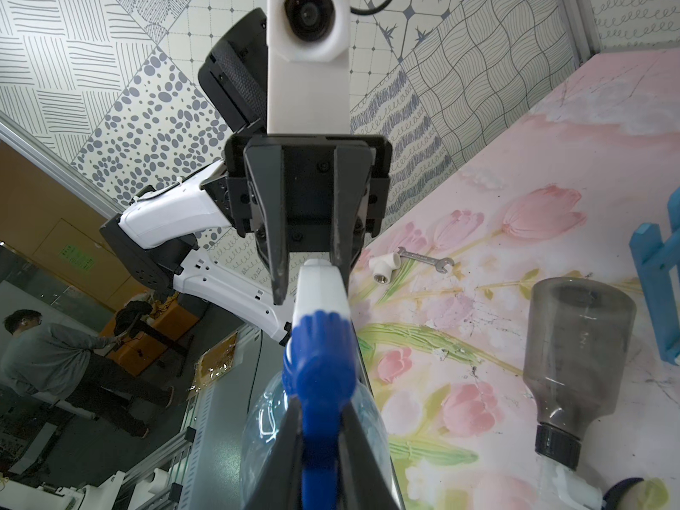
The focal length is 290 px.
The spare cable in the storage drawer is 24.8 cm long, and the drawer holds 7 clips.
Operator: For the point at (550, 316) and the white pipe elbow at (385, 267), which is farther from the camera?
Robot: the white pipe elbow at (385, 267)
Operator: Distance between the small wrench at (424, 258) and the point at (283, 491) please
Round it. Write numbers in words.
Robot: fifty-six centimetres
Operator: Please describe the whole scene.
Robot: A white and black robot arm reaches toward a blue and white object in the middle of the view. To the right is a table with a pink flower pattern, holding a smoky grey bottle, a wrench, a white pipe fitting and part of a blue item. Patterned panels stand behind it, and a person is in the room on the left.
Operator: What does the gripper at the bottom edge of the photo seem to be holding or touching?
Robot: It seems to be gripping the blue part of a blue and white object.
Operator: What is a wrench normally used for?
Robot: It is used to tighten or loosen nuts and bolts.
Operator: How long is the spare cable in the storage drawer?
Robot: 24.8 cm
